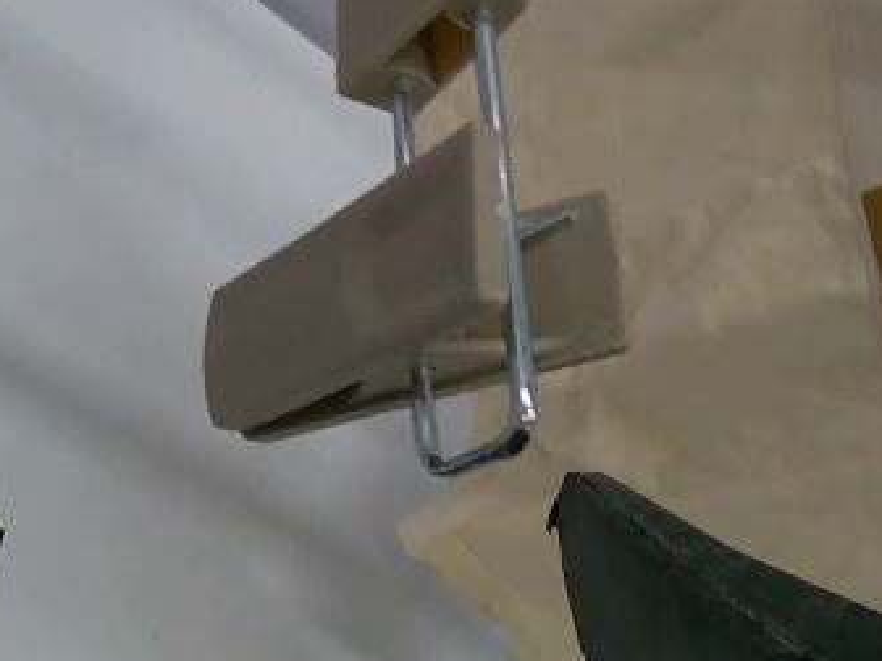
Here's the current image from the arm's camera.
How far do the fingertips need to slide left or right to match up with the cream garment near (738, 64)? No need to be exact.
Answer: 14 centimeters right.
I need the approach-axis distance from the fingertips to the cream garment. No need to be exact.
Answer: 19 centimeters.
